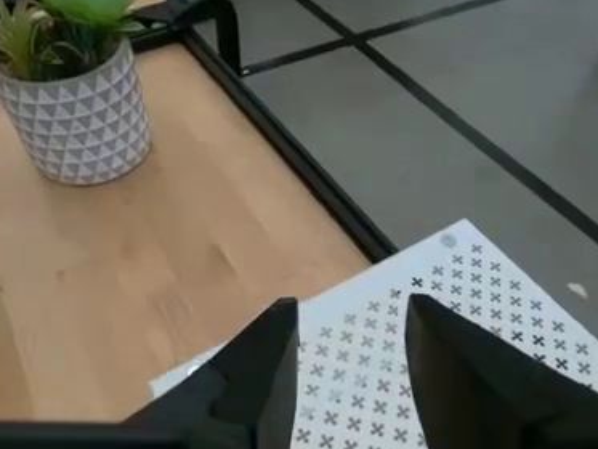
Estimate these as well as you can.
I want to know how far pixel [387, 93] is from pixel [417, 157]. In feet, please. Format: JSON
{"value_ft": 1.3}
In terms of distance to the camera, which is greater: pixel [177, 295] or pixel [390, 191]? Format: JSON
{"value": "pixel [390, 191]"}
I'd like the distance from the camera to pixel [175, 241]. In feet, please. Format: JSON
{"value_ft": 1.6}
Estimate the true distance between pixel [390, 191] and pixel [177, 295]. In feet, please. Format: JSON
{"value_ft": 4.4}
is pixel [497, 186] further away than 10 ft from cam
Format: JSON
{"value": false}
